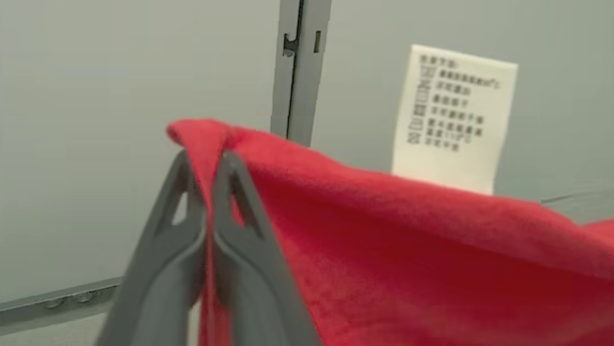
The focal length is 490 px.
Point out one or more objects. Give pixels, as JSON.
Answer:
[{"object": "printed tag", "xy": [456, 119]}]

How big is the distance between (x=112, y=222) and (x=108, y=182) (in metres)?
0.086

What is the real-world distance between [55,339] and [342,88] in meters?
0.561

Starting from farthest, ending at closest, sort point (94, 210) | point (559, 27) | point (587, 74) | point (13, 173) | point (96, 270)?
point (587, 74) → point (559, 27) → point (96, 270) → point (94, 210) → point (13, 173)

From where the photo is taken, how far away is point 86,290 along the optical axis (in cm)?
78.0

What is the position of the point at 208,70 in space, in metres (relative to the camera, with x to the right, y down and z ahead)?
(-0.139, -0.149, 0.676)

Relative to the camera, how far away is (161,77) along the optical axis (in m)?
0.650

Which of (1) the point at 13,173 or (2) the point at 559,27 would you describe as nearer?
(1) the point at 13,173

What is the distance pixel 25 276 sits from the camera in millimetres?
748

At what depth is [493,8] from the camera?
82.6cm

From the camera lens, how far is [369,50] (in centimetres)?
77.6

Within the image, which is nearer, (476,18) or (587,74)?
(476,18)

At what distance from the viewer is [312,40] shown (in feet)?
2.370

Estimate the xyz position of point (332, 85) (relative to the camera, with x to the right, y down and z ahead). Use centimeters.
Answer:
(3.9, -14.1, 78.5)

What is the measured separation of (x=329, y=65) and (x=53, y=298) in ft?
1.985

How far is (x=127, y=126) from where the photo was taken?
0.669 m

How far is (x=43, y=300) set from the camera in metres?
0.772

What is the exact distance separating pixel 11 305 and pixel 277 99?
22.73 inches
